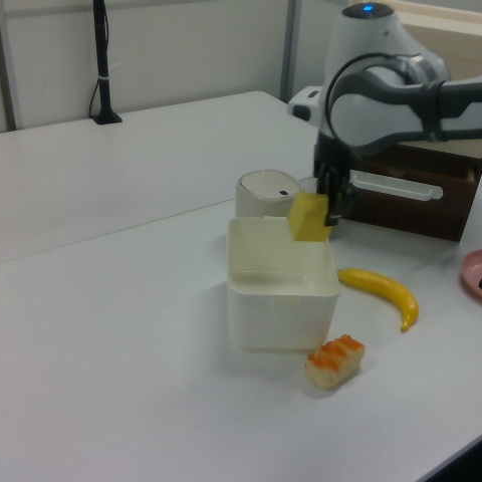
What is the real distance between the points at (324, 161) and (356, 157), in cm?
4.9
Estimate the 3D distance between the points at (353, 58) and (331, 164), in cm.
17.8
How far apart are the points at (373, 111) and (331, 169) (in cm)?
25.3
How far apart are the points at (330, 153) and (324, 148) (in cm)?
1.2
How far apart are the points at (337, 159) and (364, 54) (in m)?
0.17
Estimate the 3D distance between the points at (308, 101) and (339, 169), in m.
0.11
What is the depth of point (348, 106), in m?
0.74
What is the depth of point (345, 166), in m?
0.94
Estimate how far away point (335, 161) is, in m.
0.93
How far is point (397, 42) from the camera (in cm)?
78.6
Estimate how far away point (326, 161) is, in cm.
93.8
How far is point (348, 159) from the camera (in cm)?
92.8
